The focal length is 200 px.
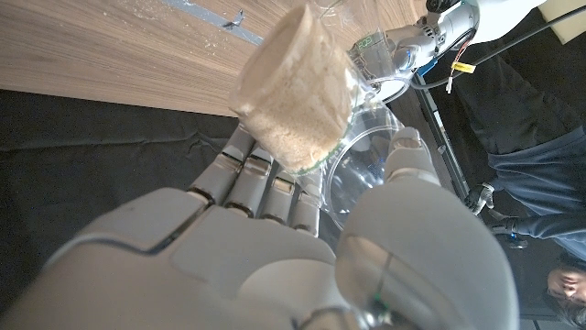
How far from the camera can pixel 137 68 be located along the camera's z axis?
370 mm

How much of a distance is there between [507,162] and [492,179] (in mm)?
430

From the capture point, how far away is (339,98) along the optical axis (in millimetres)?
92

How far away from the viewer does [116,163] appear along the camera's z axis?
1.329ft

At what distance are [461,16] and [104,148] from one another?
63.0 cm

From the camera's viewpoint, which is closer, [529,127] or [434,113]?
[529,127]

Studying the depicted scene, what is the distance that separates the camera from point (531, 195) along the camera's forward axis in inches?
44.50

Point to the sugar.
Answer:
(293, 82)

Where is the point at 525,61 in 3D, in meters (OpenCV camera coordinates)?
(1.041, -0.464, 0.927)

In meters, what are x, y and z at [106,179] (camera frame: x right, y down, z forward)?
(-0.361, 0.012, 0.387)

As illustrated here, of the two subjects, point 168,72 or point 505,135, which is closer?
point 168,72

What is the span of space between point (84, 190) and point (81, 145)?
80mm

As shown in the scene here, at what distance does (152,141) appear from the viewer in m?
0.460

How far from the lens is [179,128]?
51.3 cm

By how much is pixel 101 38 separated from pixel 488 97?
1.393 meters

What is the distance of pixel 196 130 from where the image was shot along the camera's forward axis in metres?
0.542

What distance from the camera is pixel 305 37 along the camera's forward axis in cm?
8.1

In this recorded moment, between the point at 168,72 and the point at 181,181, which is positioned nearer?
the point at 168,72
